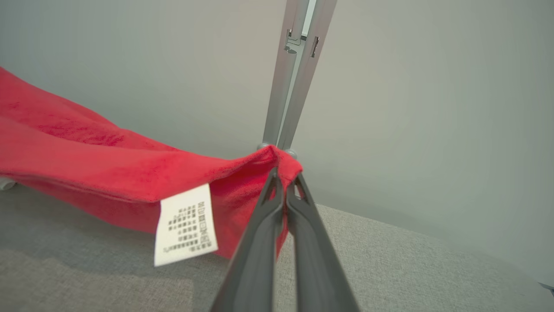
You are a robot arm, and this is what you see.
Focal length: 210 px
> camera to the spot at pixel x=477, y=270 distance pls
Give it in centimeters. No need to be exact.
about 27 cm
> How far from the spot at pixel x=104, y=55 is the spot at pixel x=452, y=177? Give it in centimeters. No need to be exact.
about 89 cm
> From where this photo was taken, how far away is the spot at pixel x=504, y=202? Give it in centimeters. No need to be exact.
about 53 cm
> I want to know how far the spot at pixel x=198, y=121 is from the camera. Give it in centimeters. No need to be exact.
about 56 cm
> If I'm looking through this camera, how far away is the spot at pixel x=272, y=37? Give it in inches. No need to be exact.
about 16 in
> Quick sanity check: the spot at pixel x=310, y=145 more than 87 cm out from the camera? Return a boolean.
false
